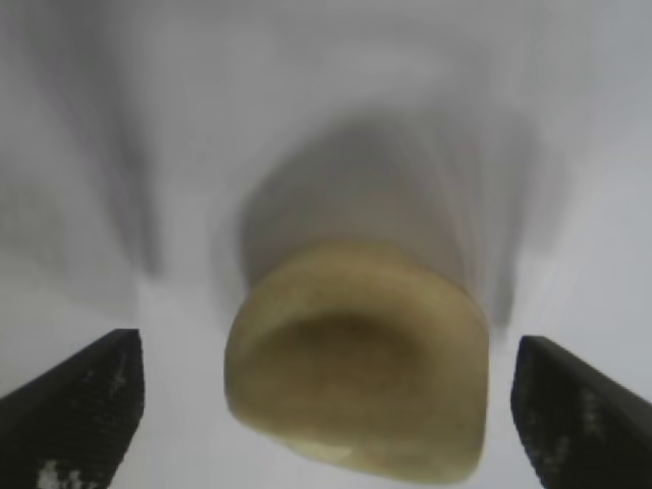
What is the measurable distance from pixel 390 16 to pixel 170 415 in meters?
0.125

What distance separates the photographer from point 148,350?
0.488ft

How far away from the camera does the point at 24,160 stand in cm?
13.1

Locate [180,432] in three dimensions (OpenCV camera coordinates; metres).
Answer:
(-0.045, 0.060, 0.159)

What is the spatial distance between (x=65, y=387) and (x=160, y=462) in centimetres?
8.6

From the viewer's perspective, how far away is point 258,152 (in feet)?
0.415

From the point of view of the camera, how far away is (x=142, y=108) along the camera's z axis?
0.409ft

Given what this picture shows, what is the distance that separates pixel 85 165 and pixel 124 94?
0.070 ft

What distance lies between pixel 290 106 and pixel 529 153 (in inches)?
2.23

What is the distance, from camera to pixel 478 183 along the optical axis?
12.6 centimetres

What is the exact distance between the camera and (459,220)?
0.129 meters

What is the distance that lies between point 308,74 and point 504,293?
0.242ft

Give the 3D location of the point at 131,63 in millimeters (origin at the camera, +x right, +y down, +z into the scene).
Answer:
(-45, -39, 121)

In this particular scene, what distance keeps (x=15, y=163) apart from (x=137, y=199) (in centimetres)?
3.0

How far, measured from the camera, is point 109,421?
104mm

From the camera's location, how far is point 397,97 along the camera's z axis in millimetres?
120

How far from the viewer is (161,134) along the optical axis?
4.99 inches

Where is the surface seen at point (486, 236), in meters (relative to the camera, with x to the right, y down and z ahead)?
(0.039, 0.001, 0.130)
